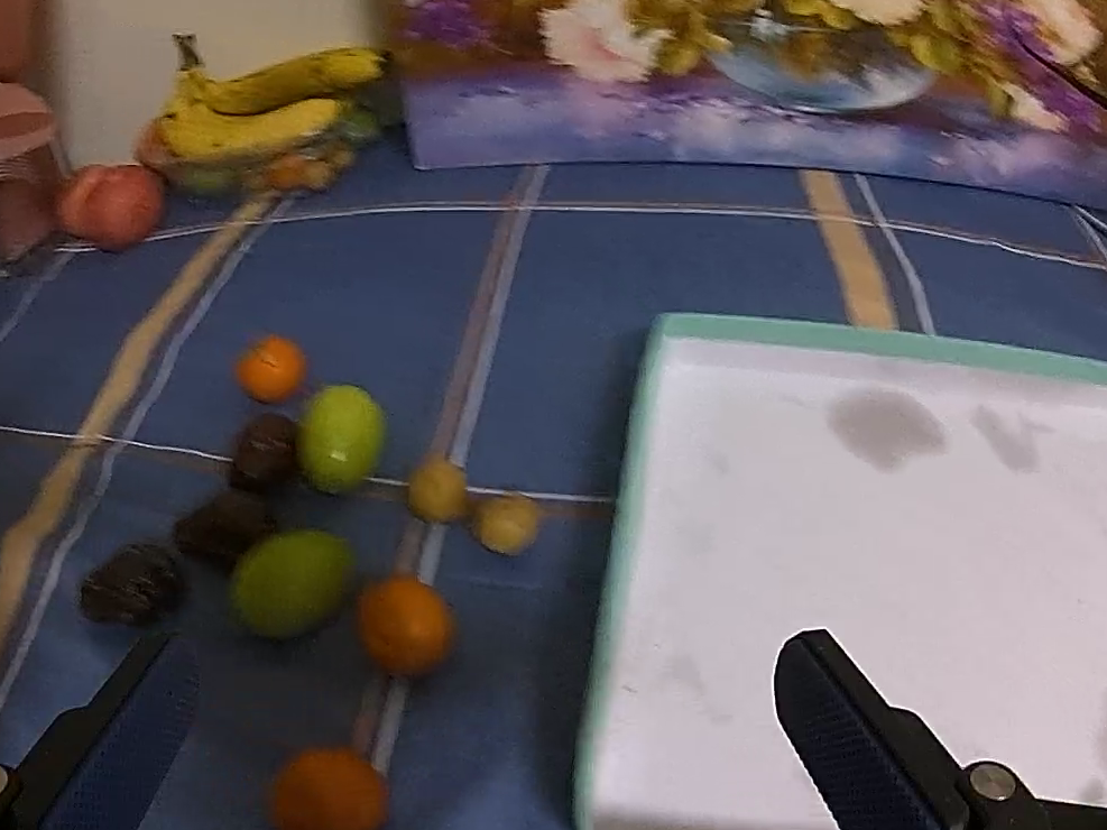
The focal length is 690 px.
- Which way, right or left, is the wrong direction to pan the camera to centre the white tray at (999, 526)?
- Left.
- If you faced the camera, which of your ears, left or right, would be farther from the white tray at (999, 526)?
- Right.
